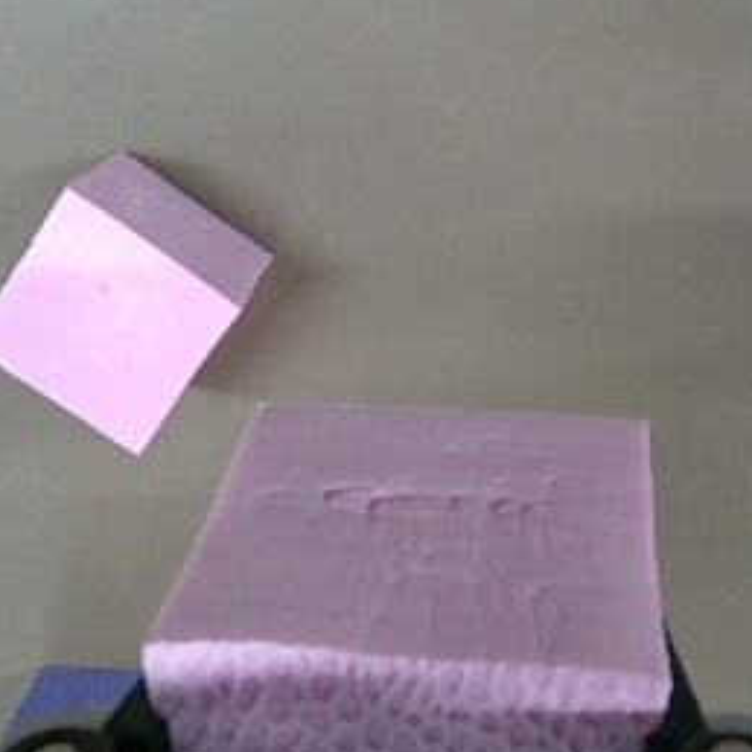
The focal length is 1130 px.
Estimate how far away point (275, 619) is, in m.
0.120
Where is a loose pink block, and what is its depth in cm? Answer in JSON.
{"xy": [120, 304], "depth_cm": 33.5}
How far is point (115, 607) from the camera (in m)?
0.430
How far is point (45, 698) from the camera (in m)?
0.423
